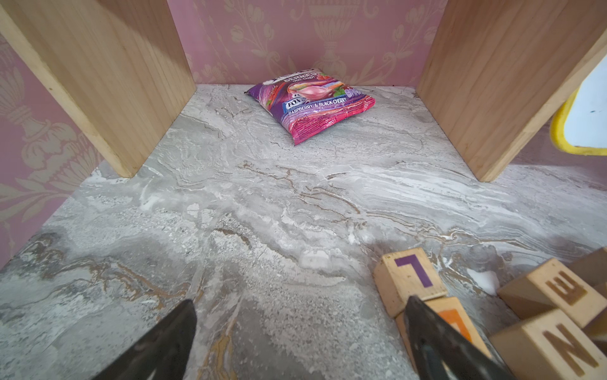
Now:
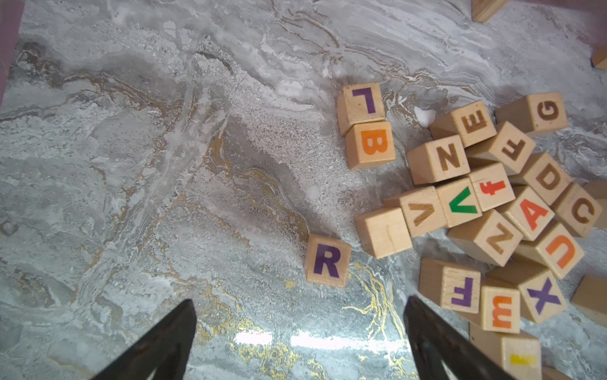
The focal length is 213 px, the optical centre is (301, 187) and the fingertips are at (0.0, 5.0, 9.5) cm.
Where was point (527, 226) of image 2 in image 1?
out of view
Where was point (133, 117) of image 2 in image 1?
[121, 311]
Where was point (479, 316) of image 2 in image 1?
out of view
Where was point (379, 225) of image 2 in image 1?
out of view
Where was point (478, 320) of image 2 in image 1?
out of view
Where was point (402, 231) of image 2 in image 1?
out of view
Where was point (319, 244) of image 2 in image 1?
out of view
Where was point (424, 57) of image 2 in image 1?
[451, 215]
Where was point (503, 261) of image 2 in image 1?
out of view
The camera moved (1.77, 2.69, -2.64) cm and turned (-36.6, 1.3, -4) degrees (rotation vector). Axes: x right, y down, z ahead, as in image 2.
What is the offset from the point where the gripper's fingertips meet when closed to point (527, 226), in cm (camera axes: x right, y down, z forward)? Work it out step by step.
Same point in image 1: out of view, so can't triangulate
Depth ≈ 16.3 cm
Right of the camera ≈ 17.3 cm
Down from the camera ≈ 2.8 cm
From the fingertips = (right, down, depth) - fingertips = (17.3, 2.8, 16.3) - (0.0, 5.0, 9.5) = (17.3, -2.2, 6.8) cm
Between the fingers? no
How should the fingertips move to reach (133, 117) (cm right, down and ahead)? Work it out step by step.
Same point in image 1: (121, 311)
Lens distortion: small, but non-square pixels can throw off triangulation
Depth ≈ 18.9 cm
Right of the camera ≈ -14.9 cm
Down from the camera ≈ -5.8 cm
From the fingertips = (right, down, depth) - fingertips = (-14.9, -5.8, 18.9) - (0.0, 5.0, 9.5) = (-14.9, -10.8, 9.4) cm
Between the fingers? no
